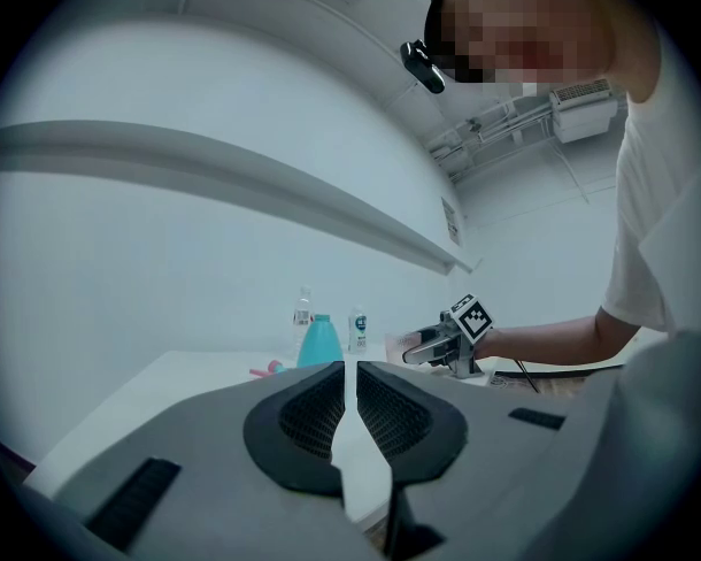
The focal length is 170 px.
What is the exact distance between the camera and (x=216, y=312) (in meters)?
0.504

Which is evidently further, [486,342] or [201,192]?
[201,192]

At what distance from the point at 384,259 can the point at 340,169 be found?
0.610m

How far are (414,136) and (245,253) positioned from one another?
7.889ft

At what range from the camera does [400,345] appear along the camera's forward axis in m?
0.321

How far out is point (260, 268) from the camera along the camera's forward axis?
62.6cm

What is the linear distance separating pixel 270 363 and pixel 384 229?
103.2cm

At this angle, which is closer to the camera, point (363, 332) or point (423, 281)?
point (363, 332)

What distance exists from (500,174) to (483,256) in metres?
1.403

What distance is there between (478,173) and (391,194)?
2507mm

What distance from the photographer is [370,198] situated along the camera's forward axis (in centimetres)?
89.5

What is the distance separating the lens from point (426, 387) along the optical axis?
0.233 ft

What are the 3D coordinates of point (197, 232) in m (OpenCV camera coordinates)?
(-0.547, -0.167, 0.484)

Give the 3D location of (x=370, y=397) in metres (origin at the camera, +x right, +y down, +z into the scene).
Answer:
(0.012, 0.069, 0.091)

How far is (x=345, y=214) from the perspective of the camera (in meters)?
0.951

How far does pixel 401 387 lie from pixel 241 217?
757 mm

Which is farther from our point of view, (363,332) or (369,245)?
(369,245)

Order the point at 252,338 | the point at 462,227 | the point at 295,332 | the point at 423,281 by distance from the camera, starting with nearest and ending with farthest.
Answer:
the point at 295,332 → the point at 252,338 → the point at 423,281 → the point at 462,227

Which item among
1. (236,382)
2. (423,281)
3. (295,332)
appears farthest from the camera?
(423,281)

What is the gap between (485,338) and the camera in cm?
28.8

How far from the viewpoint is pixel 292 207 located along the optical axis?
2.459 feet

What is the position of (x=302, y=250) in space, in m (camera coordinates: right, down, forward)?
(-0.216, -0.137, 0.757)

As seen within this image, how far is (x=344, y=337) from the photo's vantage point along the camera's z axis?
83.1cm
